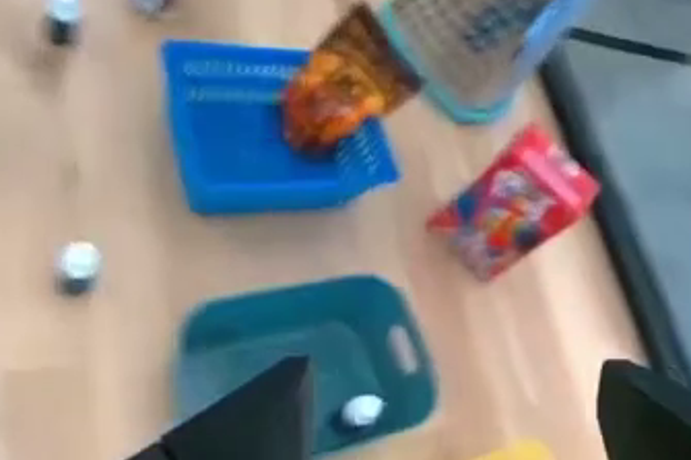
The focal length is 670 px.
Is the teal tray at (337, 320) positioned to the right of the end effector?
no
Which way, up or down in the image, would the red carton at (531, 196) have to slide to end up at the teal tray at (337, 320)?
down
Should a helper move the red carton at (531, 196) left or right, as seen here, to put it in line with the gripper?
left
